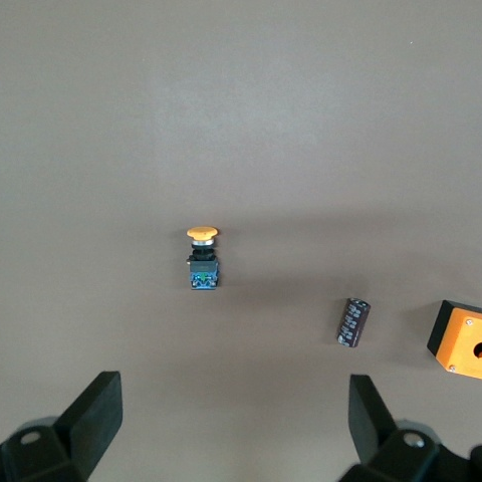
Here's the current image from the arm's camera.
1. Relative to where the hand is now, is the orange box @ (470, 341) left or right?
[A] left
[B] right
B
2. How far should I advance the hand so its fingertips are level with the orange box @ (470, 341)?
[A] 0.147 meters
[B] 0.314 meters
B
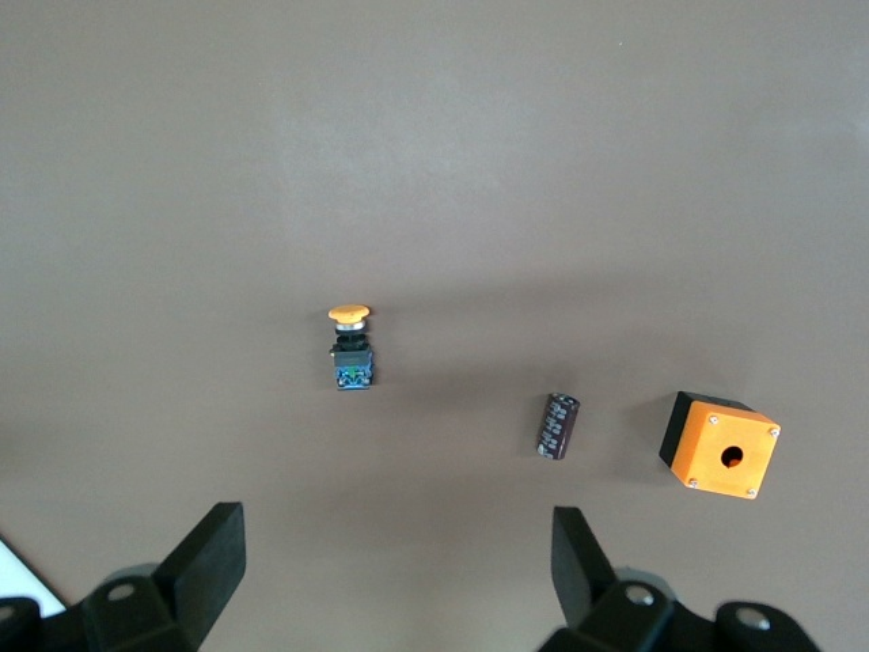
3. Relative to where the hand is now, is the small dark cylinder @ (560, 417) left or right?
[A] right
[B] left
A
4. How far should I advance the hand so its fingertips are level with the small dark cylinder @ (560, 417)?
[A] 0.194 meters
[B] 0.349 meters
B
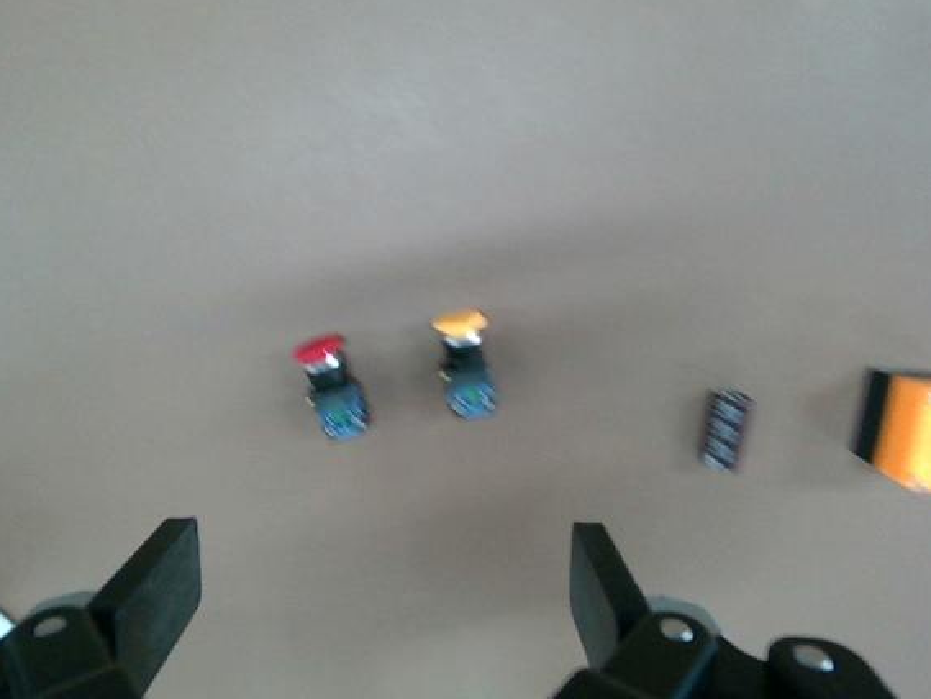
5. Relative to where the hand is now, is the red cap @ (322, 347) left or right?
[A] left
[B] right
A
6. How far should I advance the hand so its fingertips are level with the red cap @ (322, 347)?
[A] 0.336 meters
[B] 0.204 meters
[C] 0.552 meters
[D] 0.124 meters
A
